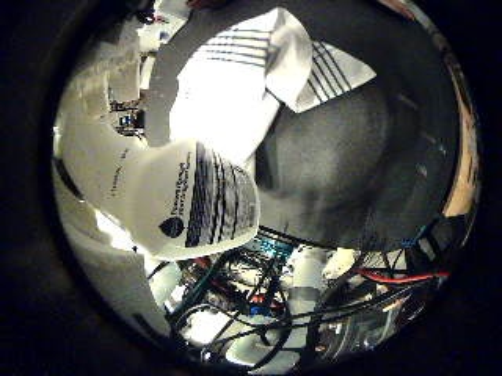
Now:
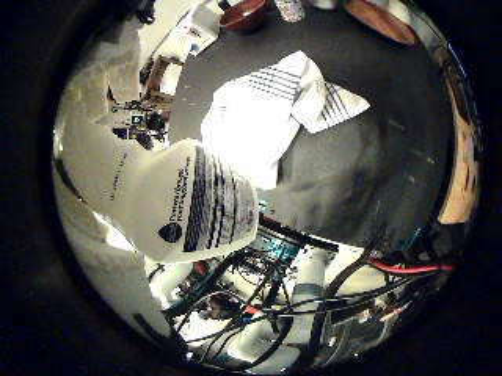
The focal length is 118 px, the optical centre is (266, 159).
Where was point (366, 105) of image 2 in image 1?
[371, 74]
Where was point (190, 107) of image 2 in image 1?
[161, 98]
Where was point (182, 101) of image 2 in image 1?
[154, 93]
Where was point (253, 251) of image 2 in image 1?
[246, 251]
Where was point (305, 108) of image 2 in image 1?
[283, 77]
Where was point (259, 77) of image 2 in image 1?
[217, 44]
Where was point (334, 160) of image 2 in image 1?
[329, 147]
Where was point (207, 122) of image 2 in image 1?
[174, 114]
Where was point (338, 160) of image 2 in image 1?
[333, 147]
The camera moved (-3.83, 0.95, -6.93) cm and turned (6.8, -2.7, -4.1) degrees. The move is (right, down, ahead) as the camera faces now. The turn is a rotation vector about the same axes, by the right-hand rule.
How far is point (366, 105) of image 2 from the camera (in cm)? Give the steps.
In image 1: (371, 74)
Lens distortion: too large to triangulate
Depth by eye ≈ 18.4 cm
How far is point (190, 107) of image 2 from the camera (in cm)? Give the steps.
In image 1: (161, 98)
Lens distortion: too large to triangulate
Depth by eye ≈ 41.9 cm
